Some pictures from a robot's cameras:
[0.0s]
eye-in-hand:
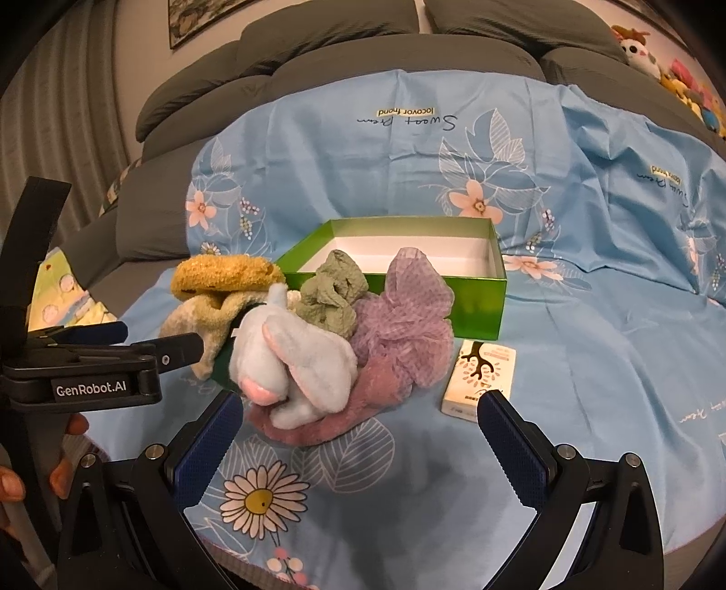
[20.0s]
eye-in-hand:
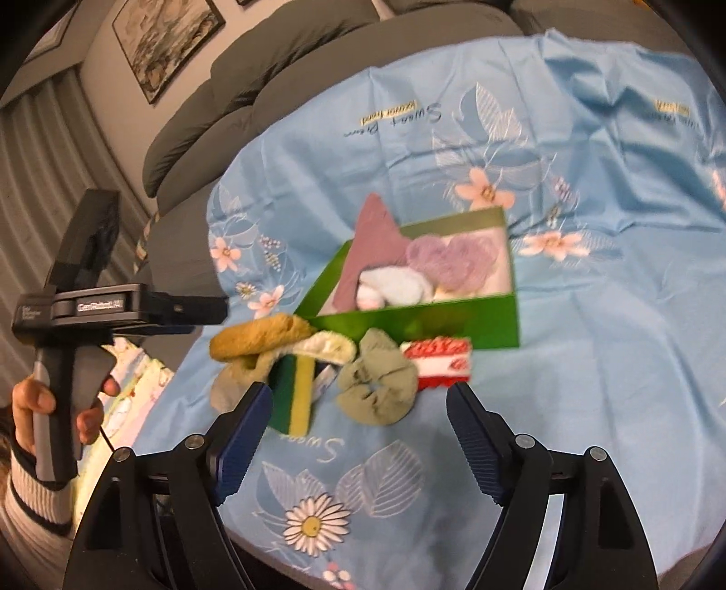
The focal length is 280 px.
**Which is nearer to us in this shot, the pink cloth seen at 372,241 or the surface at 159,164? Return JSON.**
{"answer": "pink cloth seen at 372,241"}

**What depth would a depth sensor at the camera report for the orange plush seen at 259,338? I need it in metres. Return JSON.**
{"answer_m": 0.258}

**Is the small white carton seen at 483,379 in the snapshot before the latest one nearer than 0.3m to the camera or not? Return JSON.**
{"answer": true}

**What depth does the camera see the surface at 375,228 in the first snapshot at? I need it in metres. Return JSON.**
{"answer_m": 0.448}

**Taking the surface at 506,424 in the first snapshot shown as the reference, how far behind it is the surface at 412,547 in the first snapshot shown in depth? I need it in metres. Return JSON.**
{"answer_m": 0.049}

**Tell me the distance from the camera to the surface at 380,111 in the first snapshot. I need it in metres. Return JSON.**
{"answer_m": 0.403}

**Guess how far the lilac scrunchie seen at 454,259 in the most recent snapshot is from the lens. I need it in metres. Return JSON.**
{"answer_m": 0.299}

